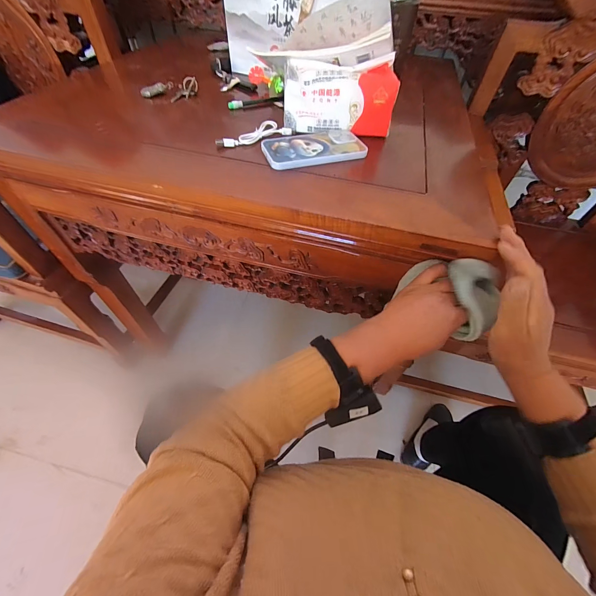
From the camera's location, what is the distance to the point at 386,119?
0.452 m

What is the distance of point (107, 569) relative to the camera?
0.181m

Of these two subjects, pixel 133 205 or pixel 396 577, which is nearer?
pixel 396 577

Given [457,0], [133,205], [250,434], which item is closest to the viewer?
[250,434]

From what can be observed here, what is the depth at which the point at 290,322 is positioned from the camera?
1225mm

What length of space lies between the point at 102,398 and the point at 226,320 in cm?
76.8

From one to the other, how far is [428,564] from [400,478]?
0.087 metres

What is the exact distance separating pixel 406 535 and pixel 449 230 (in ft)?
1.028

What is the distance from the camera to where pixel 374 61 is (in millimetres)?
441

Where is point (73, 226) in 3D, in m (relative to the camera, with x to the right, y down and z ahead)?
(-0.445, -0.143, 0.556)

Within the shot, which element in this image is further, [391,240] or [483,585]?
[391,240]

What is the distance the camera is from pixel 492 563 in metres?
0.212

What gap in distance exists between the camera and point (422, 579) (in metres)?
0.199

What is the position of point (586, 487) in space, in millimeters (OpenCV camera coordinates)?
(290, 190, 281)

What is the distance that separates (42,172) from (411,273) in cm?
58.0

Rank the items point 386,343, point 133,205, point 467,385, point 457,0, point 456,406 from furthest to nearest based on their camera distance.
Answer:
point 467,385, point 456,406, point 457,0, point 133,205, point 386,343

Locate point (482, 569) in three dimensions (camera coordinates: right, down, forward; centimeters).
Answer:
(13.5, 19.9, 20.5)

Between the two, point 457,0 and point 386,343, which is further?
point 457,0

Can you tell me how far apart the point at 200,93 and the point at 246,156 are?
0.274m

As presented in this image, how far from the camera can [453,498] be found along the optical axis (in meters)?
0.270

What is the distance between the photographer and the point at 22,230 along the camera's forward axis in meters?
0.612

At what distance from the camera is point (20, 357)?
128.5cm

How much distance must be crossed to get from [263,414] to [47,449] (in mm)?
1244
